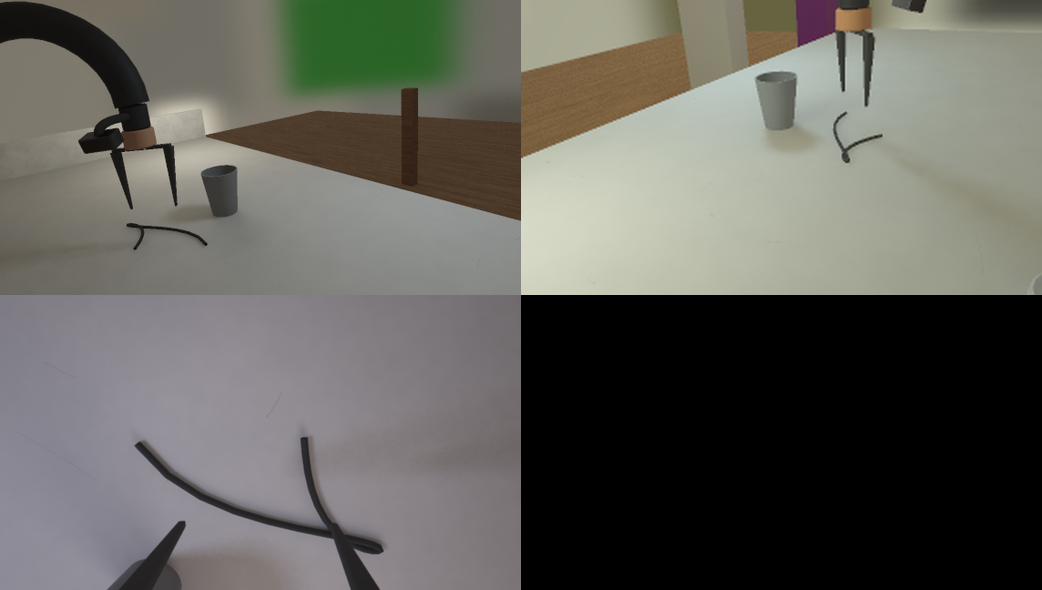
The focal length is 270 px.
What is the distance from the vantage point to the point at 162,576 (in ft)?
0.756

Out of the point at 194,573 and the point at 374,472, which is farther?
the point at 194,573

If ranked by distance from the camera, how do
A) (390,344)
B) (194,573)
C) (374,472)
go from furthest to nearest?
1. (194,573)
2. (374,472)
3. (390,344)

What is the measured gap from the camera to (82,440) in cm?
22.0

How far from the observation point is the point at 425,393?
0.638 feet

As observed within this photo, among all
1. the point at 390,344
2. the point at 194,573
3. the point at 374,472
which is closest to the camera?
the point at 390,344

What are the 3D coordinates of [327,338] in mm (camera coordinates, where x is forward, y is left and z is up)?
(189, -48, 74)

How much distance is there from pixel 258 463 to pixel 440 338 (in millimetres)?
158

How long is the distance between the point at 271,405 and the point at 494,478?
18.3 centimetres

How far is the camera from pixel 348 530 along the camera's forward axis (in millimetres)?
227

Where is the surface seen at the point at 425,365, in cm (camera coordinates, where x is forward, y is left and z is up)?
(19.0, -11.8, 5.5)

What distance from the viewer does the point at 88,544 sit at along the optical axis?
24.6 centimetres

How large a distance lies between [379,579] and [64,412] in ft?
0.996

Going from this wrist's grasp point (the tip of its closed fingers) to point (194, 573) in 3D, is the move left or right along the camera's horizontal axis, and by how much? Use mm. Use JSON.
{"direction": "left", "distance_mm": 60}

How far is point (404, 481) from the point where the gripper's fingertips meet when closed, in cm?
13.2

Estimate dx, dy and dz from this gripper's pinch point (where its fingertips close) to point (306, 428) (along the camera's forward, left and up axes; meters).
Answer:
(0.050, -0.038, 0.060)

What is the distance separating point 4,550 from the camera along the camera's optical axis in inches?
9.99

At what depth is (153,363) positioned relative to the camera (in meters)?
0.201

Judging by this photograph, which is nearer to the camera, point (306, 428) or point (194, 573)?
point (306, 428)

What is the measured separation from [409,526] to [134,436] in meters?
0.240

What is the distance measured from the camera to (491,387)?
19.1 centimetres

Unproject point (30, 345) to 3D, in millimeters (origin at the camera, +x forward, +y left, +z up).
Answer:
(203, 176, 74)

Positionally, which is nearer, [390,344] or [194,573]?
[390,344]

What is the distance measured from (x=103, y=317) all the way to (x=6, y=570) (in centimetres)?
26.3

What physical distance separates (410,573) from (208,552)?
0.181 m

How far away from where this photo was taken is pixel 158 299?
18.9 cm
